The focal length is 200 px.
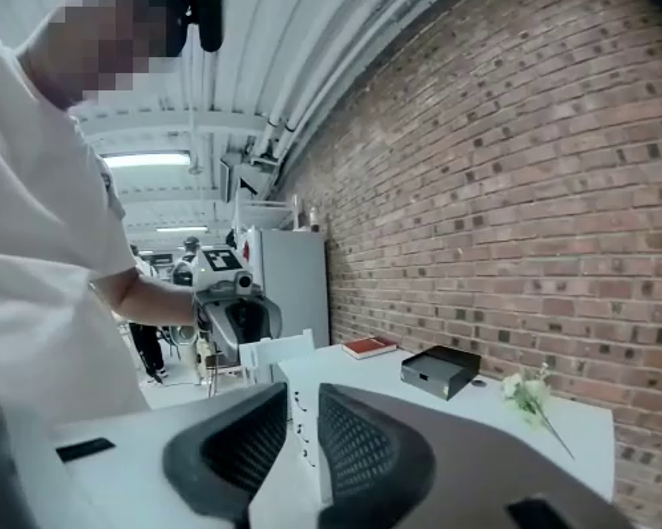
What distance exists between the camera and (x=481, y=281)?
670 millimetres

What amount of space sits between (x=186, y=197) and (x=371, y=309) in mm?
3708

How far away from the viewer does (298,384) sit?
2.211 ft

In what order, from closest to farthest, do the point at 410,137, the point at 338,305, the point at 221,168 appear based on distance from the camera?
the point at 410,137, the point at 338,305, the point at 221,168

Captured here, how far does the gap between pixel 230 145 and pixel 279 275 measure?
2125 millimetres

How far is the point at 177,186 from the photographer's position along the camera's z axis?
2.890 metres

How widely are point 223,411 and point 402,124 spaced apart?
1.271 m

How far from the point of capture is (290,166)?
2.408 metres

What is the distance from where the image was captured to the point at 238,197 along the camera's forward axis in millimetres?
1846

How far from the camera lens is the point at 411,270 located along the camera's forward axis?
964mm

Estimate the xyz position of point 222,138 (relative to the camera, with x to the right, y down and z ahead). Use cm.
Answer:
(-129.5, -161.3, 211.7)

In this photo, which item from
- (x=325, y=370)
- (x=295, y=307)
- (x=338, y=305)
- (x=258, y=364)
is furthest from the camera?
(x=338, y=305)

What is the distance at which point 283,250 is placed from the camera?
4.587 ft

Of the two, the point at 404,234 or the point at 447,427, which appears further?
the point at 404,234

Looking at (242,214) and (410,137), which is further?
(242,214)

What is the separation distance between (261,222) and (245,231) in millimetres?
479

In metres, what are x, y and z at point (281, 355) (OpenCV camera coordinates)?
(-0.042, 0.078, 0.157)

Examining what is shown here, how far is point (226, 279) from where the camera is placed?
27.8 cm

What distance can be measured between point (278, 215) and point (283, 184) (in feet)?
2.438

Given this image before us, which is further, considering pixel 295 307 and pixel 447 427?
pixel 295 307

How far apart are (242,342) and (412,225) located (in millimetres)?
949

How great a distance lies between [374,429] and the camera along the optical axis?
0.206ft

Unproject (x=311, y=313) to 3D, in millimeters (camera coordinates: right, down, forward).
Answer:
(-143, 365, 1473)
